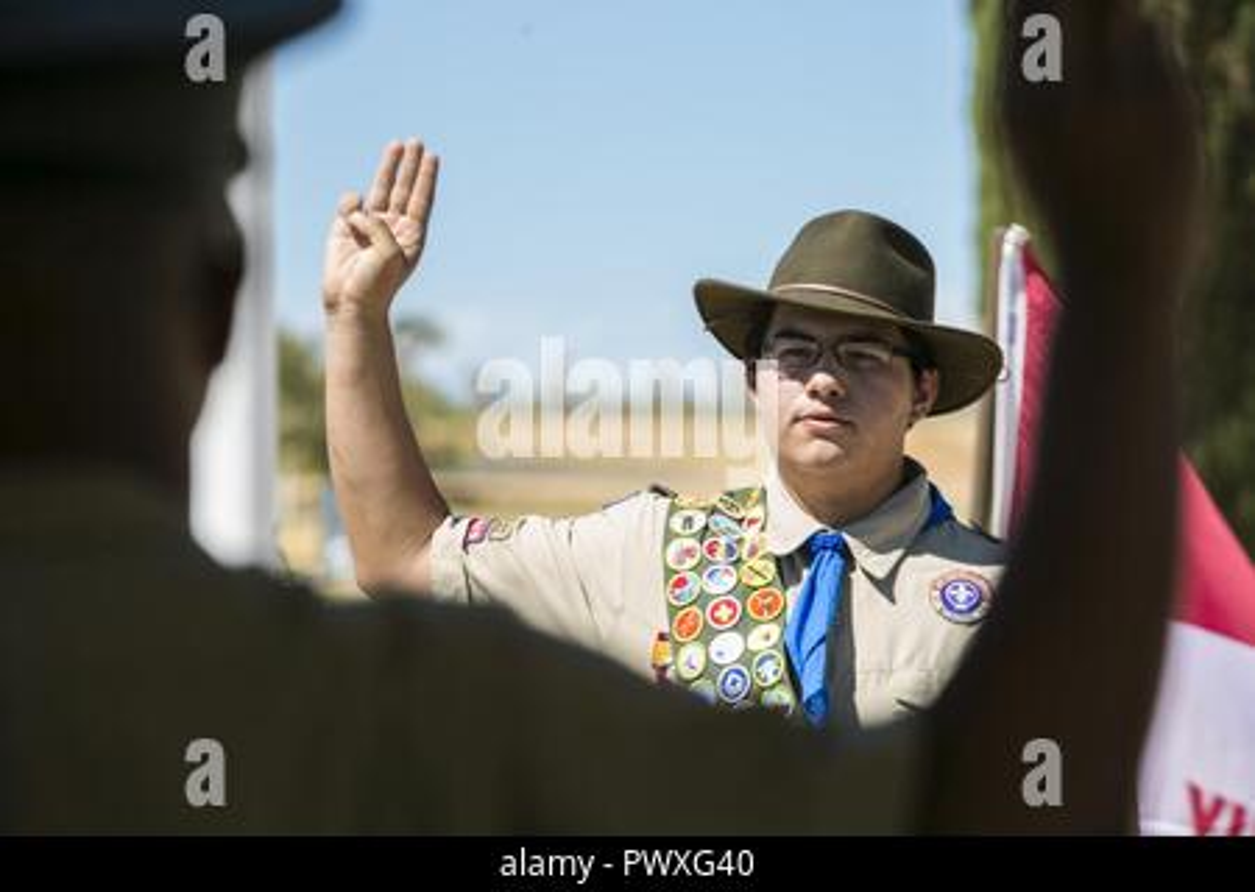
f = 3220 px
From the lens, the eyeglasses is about 3.5 meters away.
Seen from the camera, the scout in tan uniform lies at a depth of 3.4 meters.
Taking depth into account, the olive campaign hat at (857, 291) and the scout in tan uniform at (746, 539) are 0.3 meters apart.
